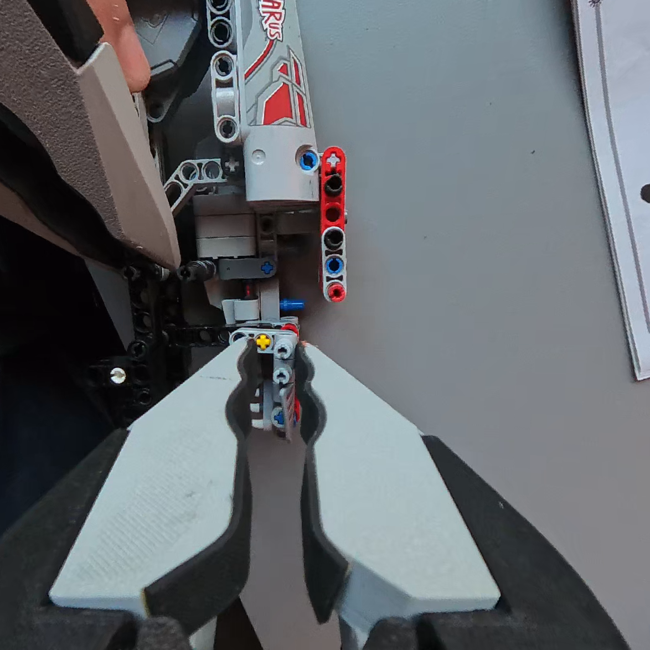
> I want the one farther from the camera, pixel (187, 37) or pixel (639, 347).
Pixel (639, 347)
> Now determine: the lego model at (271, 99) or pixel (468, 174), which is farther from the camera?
Pixel (468, 174)
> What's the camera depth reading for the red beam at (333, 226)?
5.8 inches
